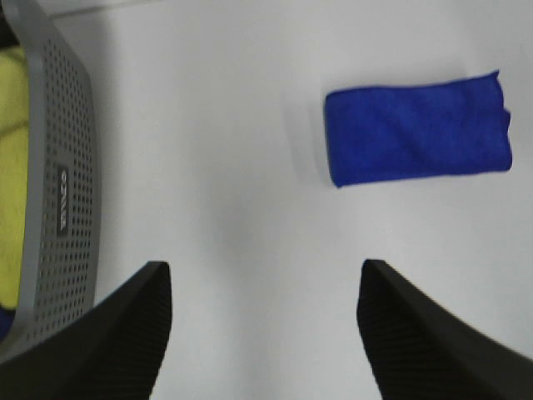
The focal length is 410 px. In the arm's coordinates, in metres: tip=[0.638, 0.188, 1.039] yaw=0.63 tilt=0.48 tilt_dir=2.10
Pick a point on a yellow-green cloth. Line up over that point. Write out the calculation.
Yellow-green cloth: at (12, 167)
Spot straight below the gripper: (242, 245)
Gap right in the picture ≈ -0.173 m
Gap up in the picture ≈ 0.060 m
Picture right, in the arm's axes = (cos(yaw), sin(yaw)) = (cos(0.63), sin(0.63)) = (0.808, 0.589)
Picture up, in the arm's axes = (-sin(yaw), cos(yaw)) = (-0.589, 0.808)
Move = gap right × picture right + gap up × picture up = -0.173 × (0.808, 0.589) + 0.060 × (-0.589, 0.808) = (-0.175, -0.053) m
New position = tip + move = (0.638, 0.188) + (-0.175, -0.053) = (0.463, 0.135) m
Distance to move = √((-0.175)² + (-0.053)²) = 0.183 m
Lined up before the move (within 0.02 m)? 0.183 ≥ 0.02, so no
